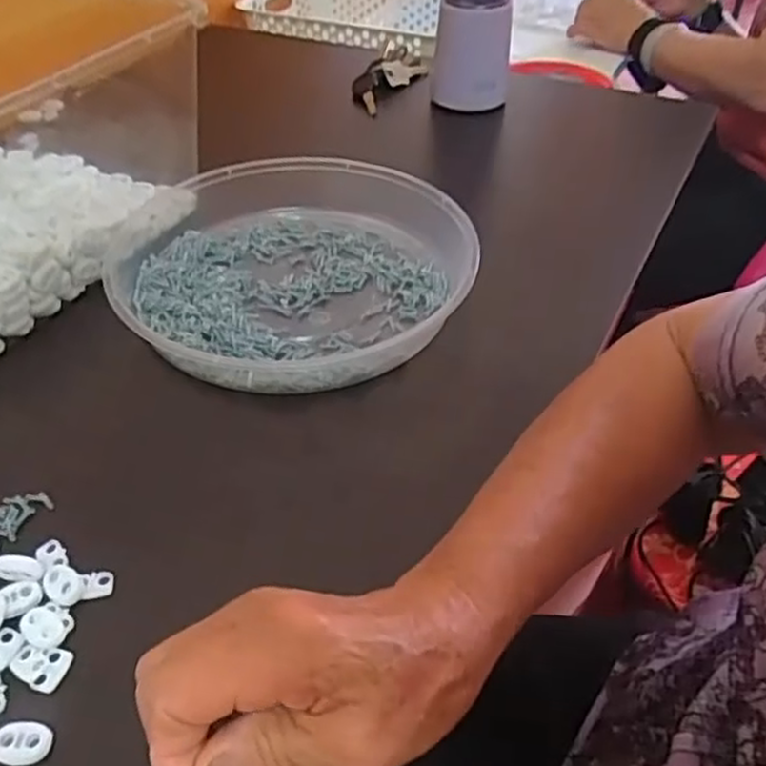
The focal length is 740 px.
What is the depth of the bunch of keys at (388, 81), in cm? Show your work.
Edge pixels: (357, 104), (420, 54)
True size: about 8.0 cm
Size in the image = sqrt((420 - 357)^2 + (104 - 54)^2) = 80 px
Depth = focal length * true size / size in the image = 740 * 8.0 / 80 = 74.0 cm
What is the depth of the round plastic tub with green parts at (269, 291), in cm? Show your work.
Edge pixels: (102, 277), (476, 277)
True size: about 24.8 cm
Size in the image = 476 - 102 = 374 px
Depth = focal length * true size / size in the image = 740 * 24.8 / 374 = 49.1 cm
